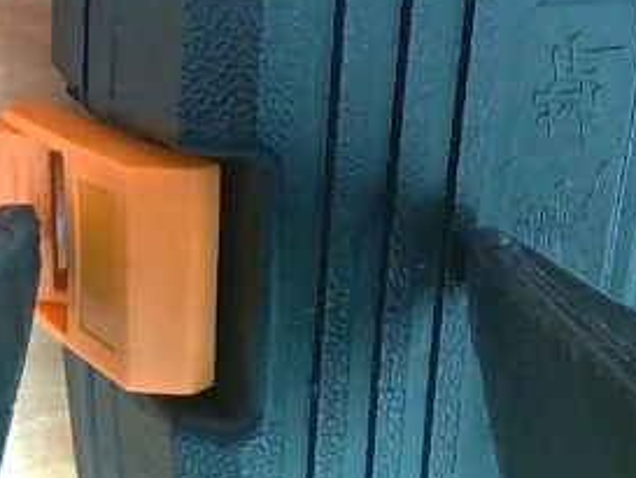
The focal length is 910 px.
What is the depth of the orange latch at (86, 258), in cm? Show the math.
Actual size: about 3.7 cm
Edge pixels: (83, 357), (91, 117)
Size in the image = sqrt((91 - 83)^2 + (357 - 117)^2) = 240 px
Depth = focal length * actual size / size in the image = 910 * 3.7 / 240 = 14.0 cm
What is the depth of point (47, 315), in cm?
15.0
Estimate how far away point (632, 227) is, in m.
0.171
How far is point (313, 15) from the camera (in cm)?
12.4
